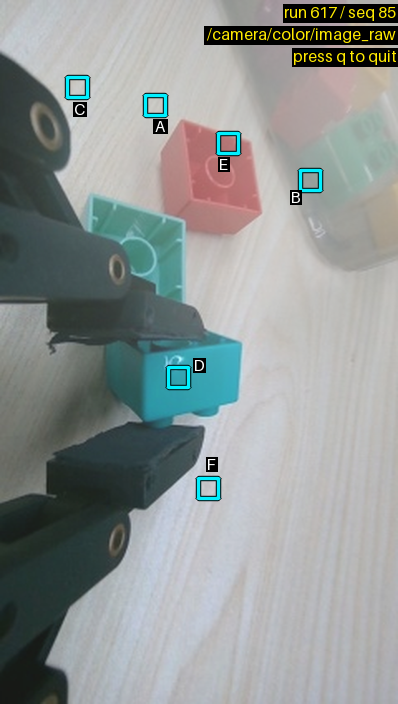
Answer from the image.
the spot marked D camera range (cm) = 9.1
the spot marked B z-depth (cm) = 17.1
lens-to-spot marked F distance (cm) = 13.4
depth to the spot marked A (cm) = 15.2
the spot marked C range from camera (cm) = 13.5
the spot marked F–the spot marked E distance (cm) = 13.2
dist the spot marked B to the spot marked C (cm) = 10.7
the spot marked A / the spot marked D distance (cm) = 12.7
